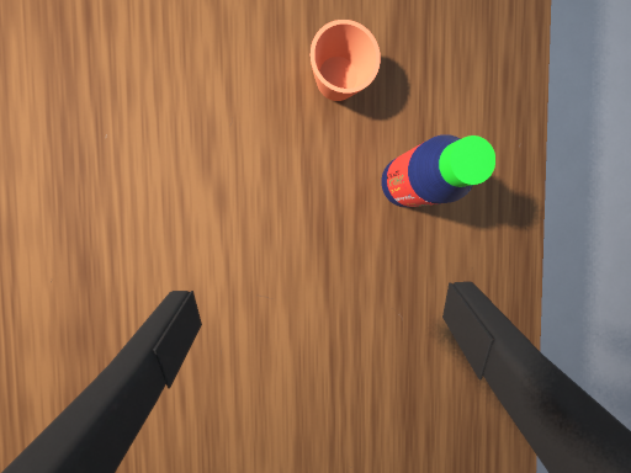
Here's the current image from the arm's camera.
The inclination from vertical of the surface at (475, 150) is 90°.
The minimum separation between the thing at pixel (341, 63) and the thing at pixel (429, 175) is 0.061 meters.
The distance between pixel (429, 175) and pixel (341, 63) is 0.138 meters.
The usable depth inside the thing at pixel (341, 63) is 0.031 meters.
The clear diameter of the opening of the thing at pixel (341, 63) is 0.049 meters.
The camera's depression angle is 83°.
